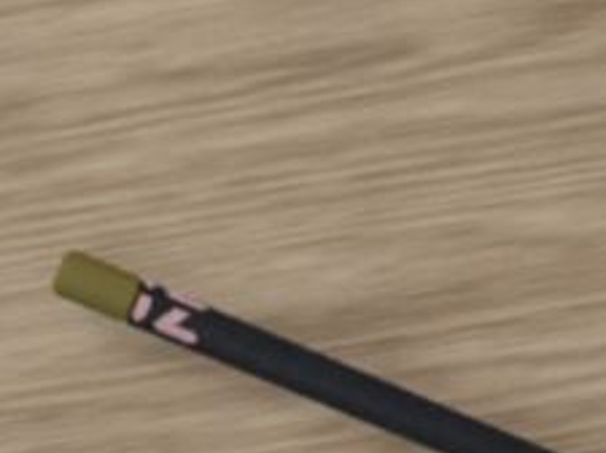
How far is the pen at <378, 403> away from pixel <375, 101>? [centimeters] about 5.1 centimeters
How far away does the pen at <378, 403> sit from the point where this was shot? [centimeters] about 15.5 centimeters
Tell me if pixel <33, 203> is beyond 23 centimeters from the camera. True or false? false
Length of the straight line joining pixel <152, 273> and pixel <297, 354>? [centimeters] about 2.8 centimeters
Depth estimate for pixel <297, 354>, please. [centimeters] about 15.2 centimeters
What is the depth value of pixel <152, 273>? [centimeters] about 15.0 centimeters
